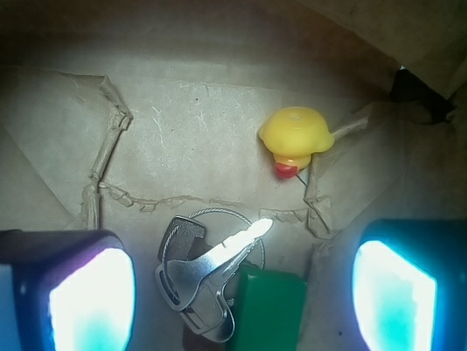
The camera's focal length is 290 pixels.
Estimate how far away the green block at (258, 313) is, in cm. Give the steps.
Real size ≈ 3.1 cm
Opposite edges: (234, 309), (300, 320)
Apparent size = sqrt((300 - 234)^2 + (320 - 309)^2) = 67 px
Depth = focal length * real size / apparent size = 290 * 3.1 / 67 = 13.4 cm
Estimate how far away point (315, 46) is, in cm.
14.8
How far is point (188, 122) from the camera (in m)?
0.15
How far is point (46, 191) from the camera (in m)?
0.14
